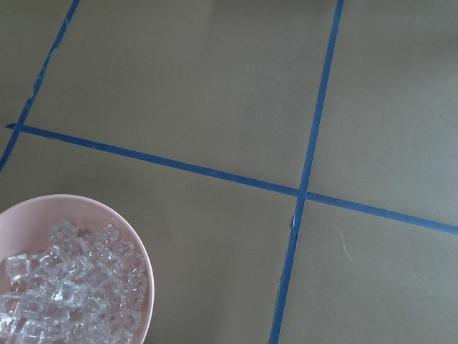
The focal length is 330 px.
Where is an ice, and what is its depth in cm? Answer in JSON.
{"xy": [18, 265], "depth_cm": 36.8}
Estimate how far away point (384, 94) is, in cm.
47.1
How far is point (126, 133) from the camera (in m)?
0.459
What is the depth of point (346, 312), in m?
0.395
